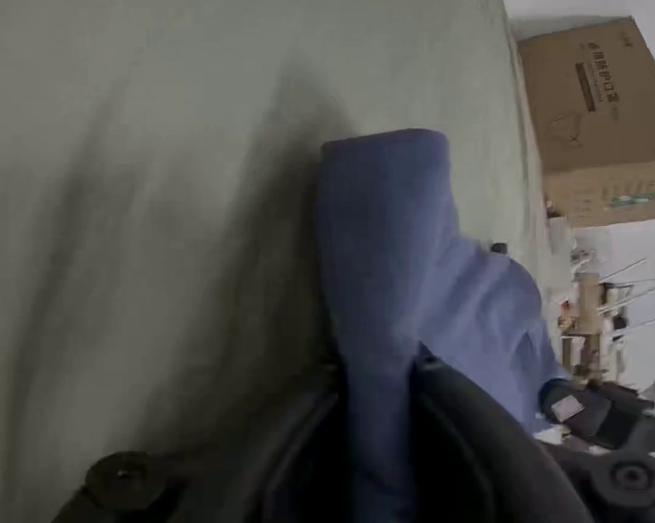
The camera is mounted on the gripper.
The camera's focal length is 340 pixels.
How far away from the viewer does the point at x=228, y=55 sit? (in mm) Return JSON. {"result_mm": 78}
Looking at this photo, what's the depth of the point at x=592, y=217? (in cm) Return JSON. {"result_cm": 102.3}
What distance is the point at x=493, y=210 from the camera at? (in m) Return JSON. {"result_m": 0.288}
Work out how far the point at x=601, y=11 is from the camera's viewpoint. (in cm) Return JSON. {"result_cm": 68.6}
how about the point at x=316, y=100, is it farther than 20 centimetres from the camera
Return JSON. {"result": false}
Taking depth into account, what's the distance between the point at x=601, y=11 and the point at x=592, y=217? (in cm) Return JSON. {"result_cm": 79.0}
